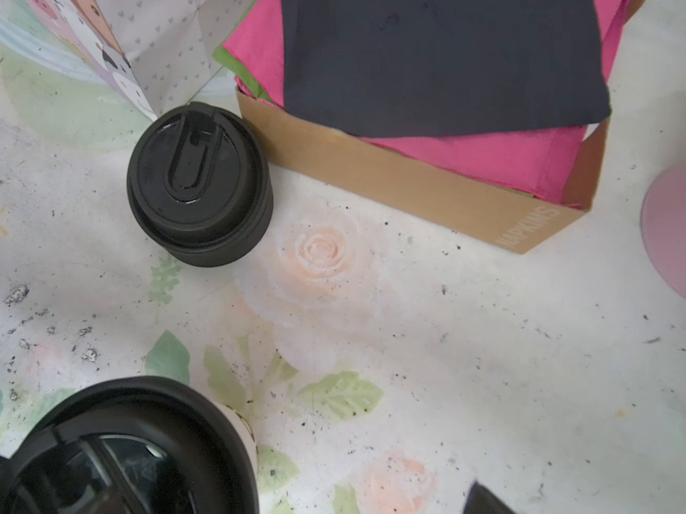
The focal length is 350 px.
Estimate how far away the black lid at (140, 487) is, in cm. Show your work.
Physical span ≈ 8.1 cm
Opposite edges: (11, 473), (257, 501)
Span in the image = sqrt((257 - 11)^2 + (501 - 473)^2) = 248 px
Distance = focal length * physical span / span in the image = 350 * 8.1 / 248 = 11.4 cm
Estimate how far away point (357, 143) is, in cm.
20.0
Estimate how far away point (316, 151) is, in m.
0.22
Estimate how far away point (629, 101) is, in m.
0.26
